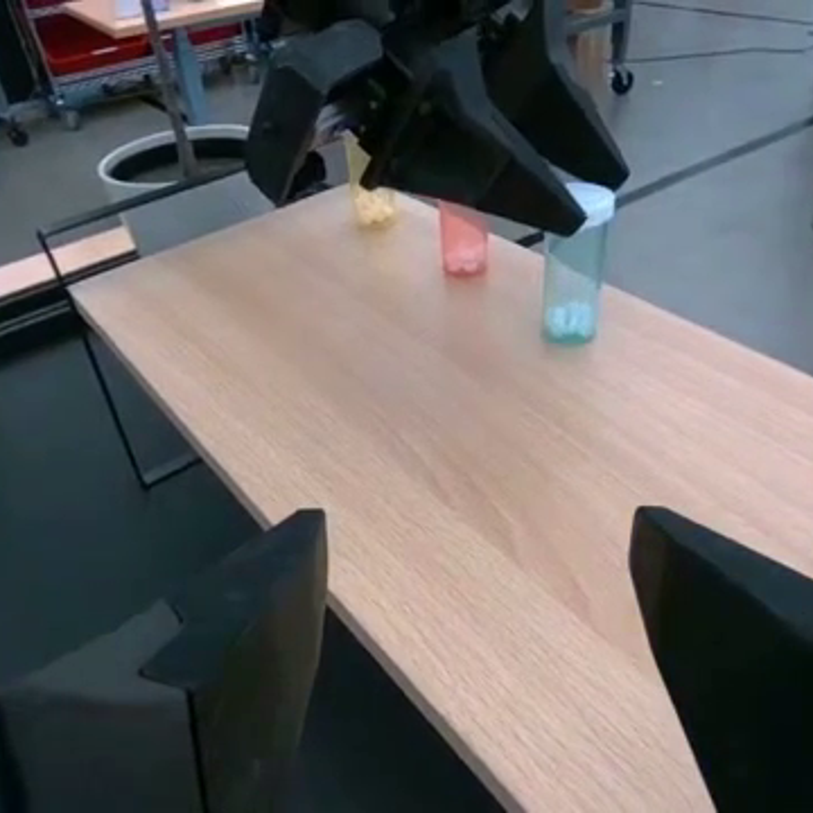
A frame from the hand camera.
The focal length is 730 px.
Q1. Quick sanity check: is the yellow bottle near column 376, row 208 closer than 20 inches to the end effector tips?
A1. yep

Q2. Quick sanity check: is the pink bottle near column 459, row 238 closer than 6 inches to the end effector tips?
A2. nope

